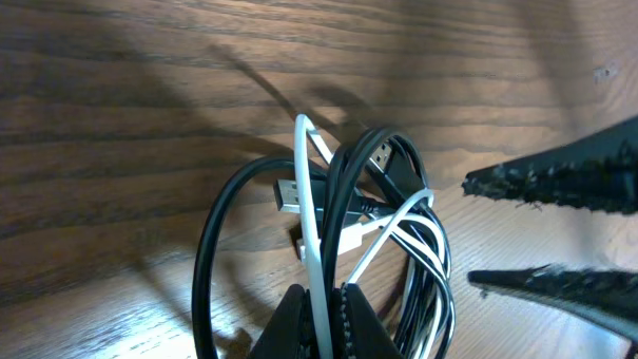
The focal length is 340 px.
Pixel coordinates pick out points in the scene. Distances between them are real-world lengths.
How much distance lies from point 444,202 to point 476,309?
0.087m

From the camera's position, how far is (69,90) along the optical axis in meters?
0.090

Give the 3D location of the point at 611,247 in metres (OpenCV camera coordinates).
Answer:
(0.381, 0.089, 0.434)

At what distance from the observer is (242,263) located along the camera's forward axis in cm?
12.2

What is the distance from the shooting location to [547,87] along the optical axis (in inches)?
11.14

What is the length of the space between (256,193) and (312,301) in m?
0.053

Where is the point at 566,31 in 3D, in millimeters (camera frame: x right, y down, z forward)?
(225, -135, 304)

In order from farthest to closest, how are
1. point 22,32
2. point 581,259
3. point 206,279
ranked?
point 581,259, point 206,279, point 22,32

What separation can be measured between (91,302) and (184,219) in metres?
0.033

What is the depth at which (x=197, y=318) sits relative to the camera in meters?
0.110

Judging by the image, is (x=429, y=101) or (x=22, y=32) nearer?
(x=22, y=32)

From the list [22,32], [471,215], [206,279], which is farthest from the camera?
[471,215]

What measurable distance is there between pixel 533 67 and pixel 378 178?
20.7 centimetres

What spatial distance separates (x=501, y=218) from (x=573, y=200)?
0.404 ft

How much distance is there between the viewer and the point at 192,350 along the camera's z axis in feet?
0.370

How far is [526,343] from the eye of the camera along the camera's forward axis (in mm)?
281

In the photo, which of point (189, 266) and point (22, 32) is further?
point (189, 266)

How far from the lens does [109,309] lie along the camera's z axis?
0.321 feet

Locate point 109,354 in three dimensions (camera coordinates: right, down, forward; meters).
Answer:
(-0.060, 0.050, 0.098)

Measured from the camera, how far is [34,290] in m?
0.088

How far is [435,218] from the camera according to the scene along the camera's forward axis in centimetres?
15.3

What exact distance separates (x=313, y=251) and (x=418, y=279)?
10.0cm
